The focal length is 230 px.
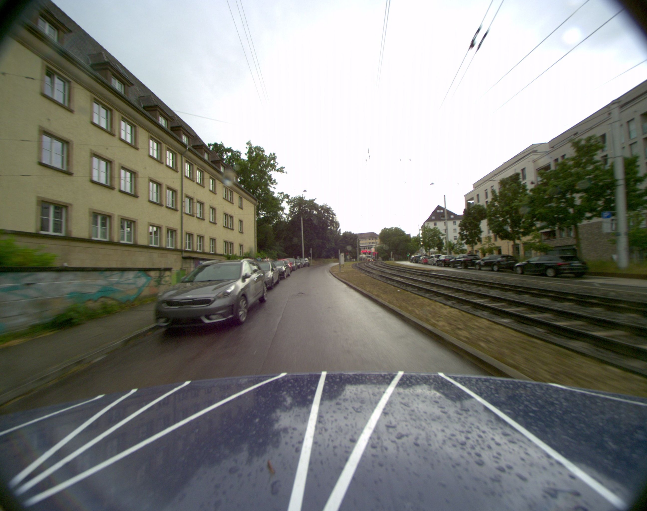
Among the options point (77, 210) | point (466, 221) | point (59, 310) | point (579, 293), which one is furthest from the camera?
point (466, 221)

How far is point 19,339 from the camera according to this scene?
14.2ft

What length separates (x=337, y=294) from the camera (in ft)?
33.9

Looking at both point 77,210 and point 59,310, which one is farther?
point 77,210

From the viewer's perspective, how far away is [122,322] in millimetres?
5882

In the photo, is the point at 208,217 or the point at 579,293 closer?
the point at 579,293

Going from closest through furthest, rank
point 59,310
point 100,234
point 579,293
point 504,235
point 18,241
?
1. point 59,310
2. point 579,293
3. point 18,241
4. point 100,234
5. point 504,235

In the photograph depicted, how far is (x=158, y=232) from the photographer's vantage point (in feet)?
65.4

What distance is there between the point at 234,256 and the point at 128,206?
12.0m

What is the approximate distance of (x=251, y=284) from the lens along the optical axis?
6.47m

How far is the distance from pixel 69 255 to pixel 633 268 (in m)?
33.1

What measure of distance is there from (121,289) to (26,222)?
10.7 meters

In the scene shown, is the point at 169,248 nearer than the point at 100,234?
No

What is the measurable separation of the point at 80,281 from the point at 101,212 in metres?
13.6

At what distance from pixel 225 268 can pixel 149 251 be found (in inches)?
666

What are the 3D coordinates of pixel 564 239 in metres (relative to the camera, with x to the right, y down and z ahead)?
(38.36, -3.04, 36.45)

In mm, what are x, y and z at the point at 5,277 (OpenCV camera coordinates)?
(-5749, 343, 4094)

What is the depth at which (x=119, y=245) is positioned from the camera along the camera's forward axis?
16.0 meters

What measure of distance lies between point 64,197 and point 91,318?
12.8 metres

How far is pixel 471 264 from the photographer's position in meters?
24.6

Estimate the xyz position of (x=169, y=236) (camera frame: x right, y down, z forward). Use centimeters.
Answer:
(-1444, -200, 2115)

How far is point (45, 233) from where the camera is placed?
12.4 metres

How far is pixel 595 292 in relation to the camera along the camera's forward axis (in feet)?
28.9
